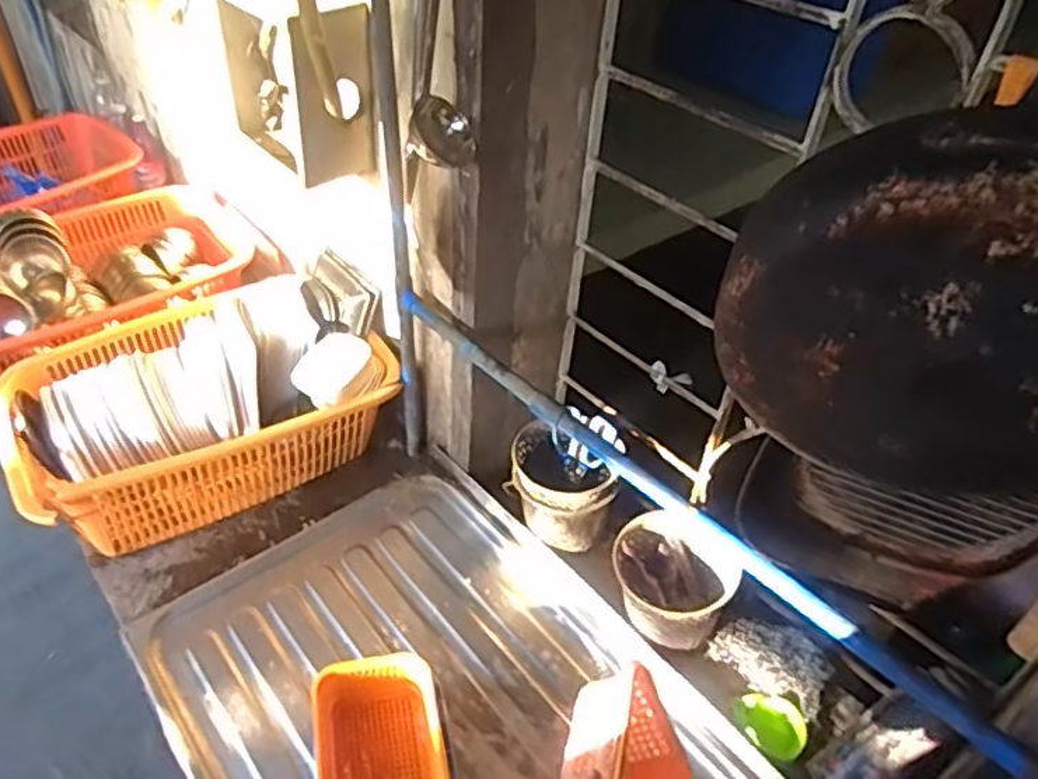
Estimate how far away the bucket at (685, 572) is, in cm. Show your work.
Edge pixels: (613, 540), (717, 622)
True size ≈ 16.0 cm
Size in the image = √((717 − 613)² + (622 − 540)²) = 132 px
Focal length ≈ 790 px
Distance = focal length × true size ÷ size in the image = 790 × 16.0 ÷ 132 = 95.8 cm
